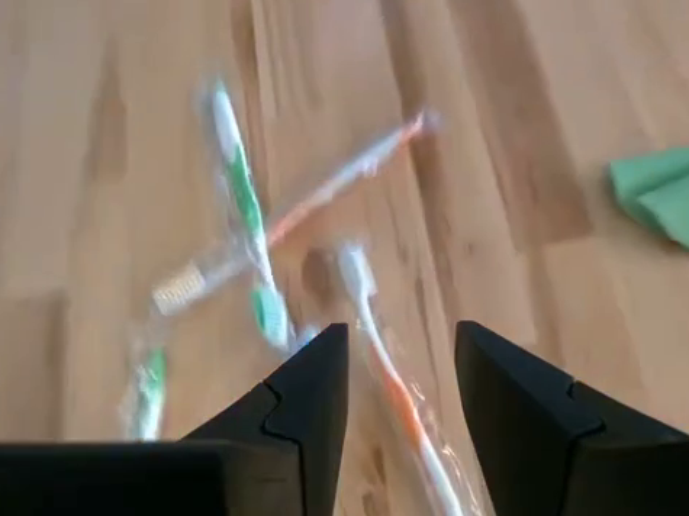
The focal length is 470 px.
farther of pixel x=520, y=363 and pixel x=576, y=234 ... pixel x=576, y=234
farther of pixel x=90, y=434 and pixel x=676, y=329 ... pixel x=90, y=434
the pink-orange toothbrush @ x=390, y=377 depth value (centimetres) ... 24.1
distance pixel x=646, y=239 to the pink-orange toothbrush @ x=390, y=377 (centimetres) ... 15.2
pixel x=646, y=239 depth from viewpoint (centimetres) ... 23.8
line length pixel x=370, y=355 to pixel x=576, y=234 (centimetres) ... 12.8
